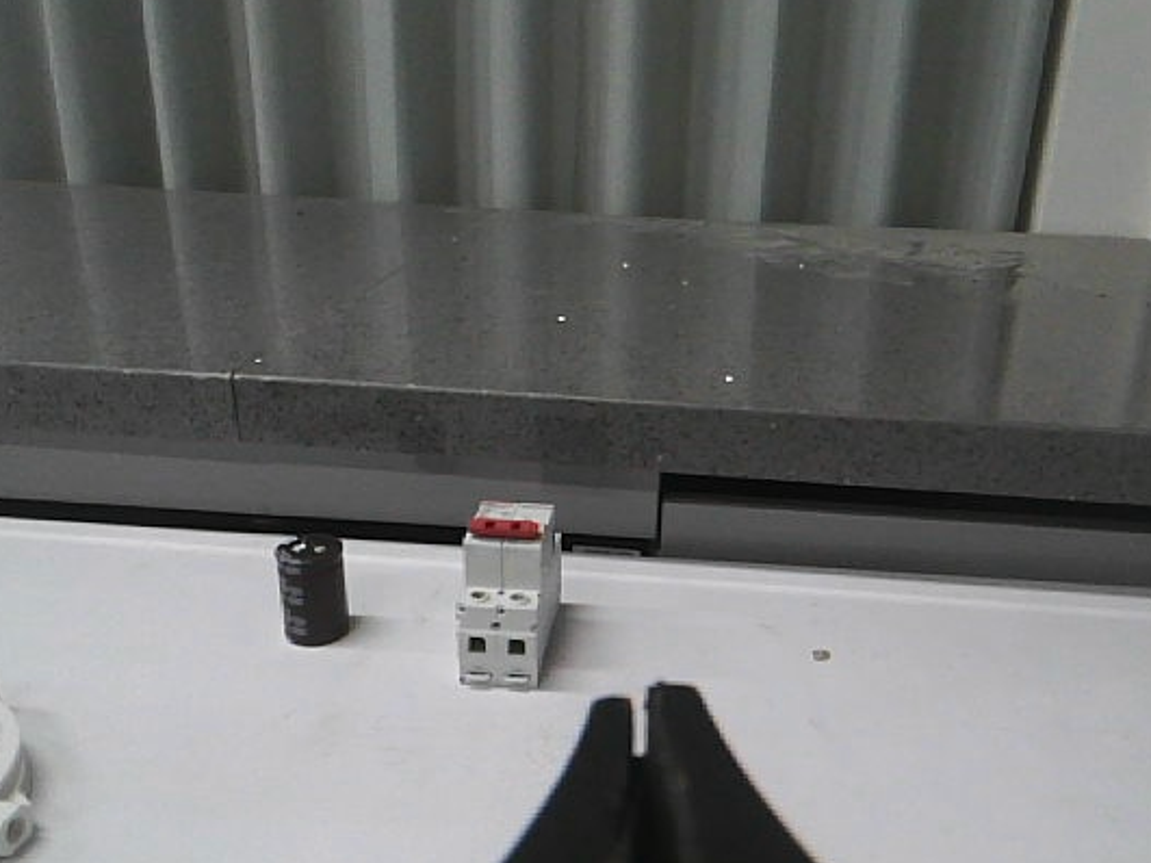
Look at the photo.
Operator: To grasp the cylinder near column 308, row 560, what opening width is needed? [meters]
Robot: Maybe 0.028 meters.
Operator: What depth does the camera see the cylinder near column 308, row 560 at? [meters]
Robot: It's 0.489 meters away.
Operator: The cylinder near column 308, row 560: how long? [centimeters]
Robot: 5.3 centimeters or so.
